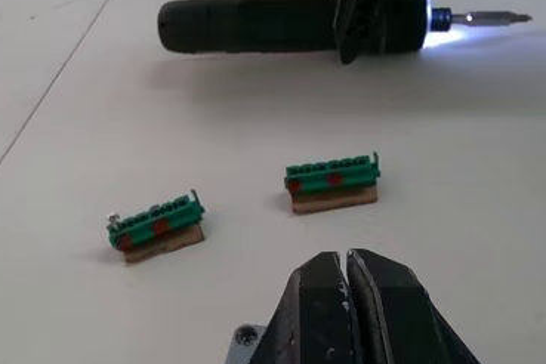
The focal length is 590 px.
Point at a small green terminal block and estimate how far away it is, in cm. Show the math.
Position in the image: (166, 227)
Opposite edges: (110, 242), (203, 214)
Apparent size = √((203 - 110)² + (242 - 214)²) = 97 px
True size ≈ 4.7 cm
Depth = focal length · true size / apparent size = 590 · 4.7 / 97 = 28.6 cm
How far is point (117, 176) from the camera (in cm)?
32.7
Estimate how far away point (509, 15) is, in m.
0.382
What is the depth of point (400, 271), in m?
0.080
